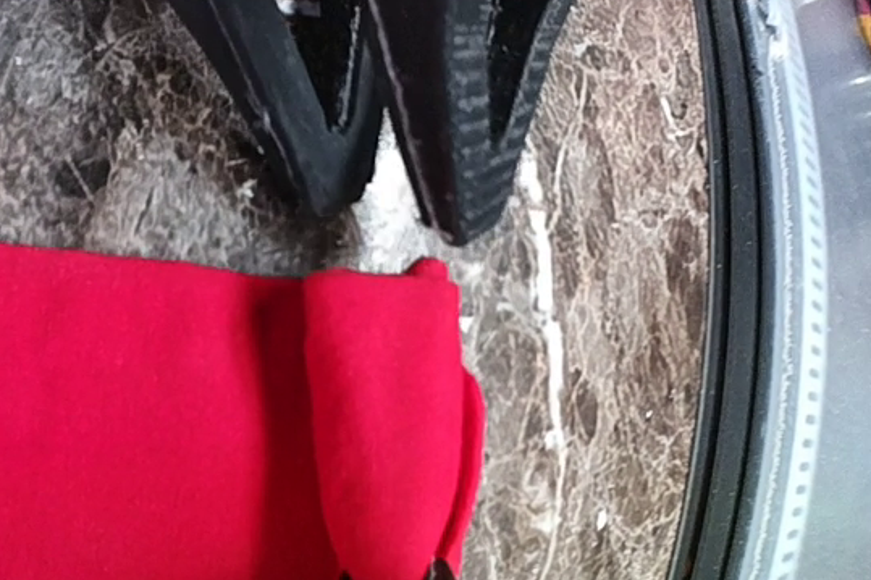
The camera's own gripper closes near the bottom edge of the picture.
Which way, up or down in its own camera frame, should the end effector shift to point directly at the red sock located at (123, 448)?
1. down
2. up
=> 2
What lateral offset separates the red sock located at (123, 448) from the gripper's fingertips?
1. 4.5 cm to the right
2. 4.5 cm to the left
=> 2
